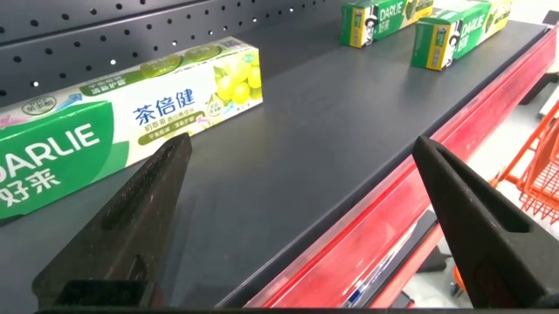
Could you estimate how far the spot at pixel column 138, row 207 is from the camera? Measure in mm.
about 86 mm
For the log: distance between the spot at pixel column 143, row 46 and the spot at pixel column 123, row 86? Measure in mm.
about 172 mm
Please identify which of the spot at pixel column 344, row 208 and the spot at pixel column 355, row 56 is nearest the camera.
the spot at pixel column 344, row 208
